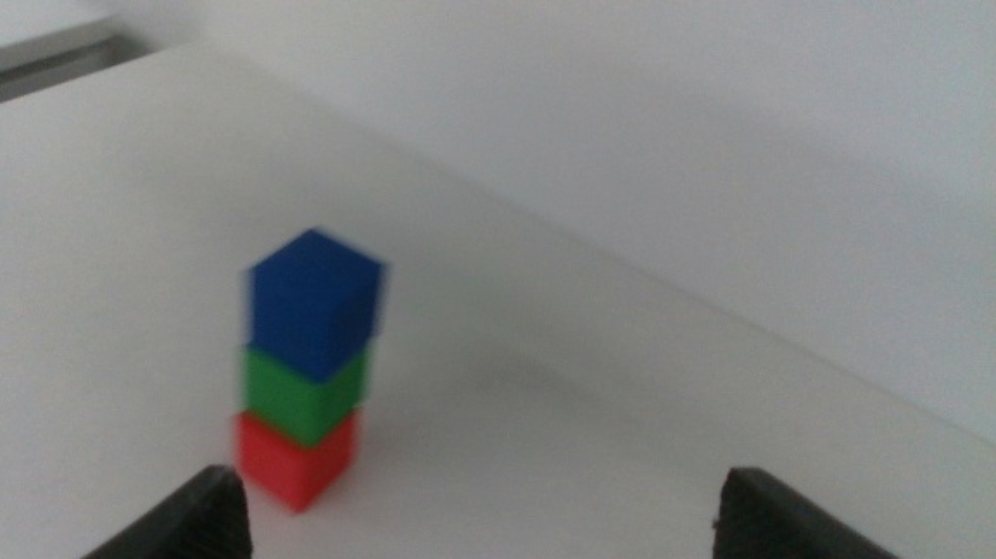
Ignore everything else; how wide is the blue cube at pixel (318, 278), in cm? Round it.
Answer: 7 centimetres
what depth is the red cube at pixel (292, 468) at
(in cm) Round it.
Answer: 43 centimetres
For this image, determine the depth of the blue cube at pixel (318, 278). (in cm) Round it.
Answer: 38 centimetres
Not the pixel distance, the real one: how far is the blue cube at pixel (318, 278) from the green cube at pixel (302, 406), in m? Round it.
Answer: 0.07 metres
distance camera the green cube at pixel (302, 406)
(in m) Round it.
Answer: 0.40 metres
